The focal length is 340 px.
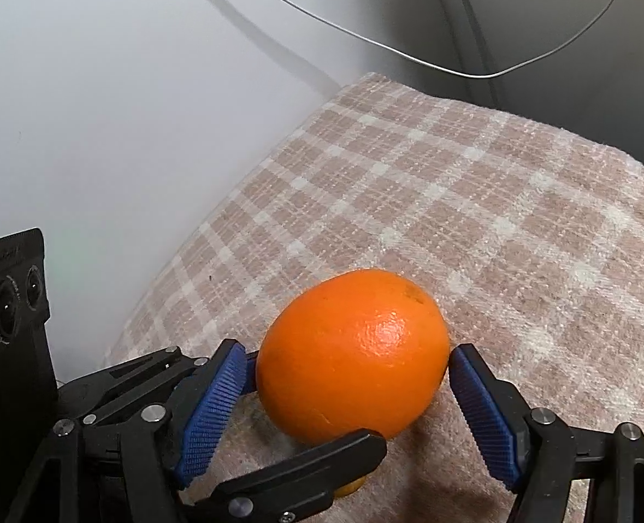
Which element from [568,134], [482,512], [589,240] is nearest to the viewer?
[482,512]

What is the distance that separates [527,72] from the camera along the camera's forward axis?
27.5cm

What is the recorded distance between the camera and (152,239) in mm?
268

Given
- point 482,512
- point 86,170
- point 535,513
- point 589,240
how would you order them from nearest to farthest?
point 535,513
point 482,512
point 589,240
point 86,170

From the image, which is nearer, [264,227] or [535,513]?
[535,513]

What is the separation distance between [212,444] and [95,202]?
230mm

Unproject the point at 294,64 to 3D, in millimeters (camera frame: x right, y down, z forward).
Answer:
(-27, -172, 257)

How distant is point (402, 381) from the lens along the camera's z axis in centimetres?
9.6

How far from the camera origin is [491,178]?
0.549ft

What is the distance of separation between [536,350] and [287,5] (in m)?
0.299

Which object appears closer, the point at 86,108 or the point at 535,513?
the point at 535,513

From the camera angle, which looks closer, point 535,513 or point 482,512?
point 535,513

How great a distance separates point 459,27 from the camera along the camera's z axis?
0.993ft

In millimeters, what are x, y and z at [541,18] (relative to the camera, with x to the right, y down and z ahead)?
(204, -233, 205)

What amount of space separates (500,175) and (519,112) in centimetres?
25.7

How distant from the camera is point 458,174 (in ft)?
0.591

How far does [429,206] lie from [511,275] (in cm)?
6.3

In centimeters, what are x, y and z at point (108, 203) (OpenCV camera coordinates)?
(-17.3, -4.6, 23.0)

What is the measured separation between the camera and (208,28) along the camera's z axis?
203 millimetres

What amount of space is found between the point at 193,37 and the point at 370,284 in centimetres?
23.1

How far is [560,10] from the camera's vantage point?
0.180 meters

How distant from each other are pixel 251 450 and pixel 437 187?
6.92 inches

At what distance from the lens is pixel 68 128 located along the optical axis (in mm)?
183
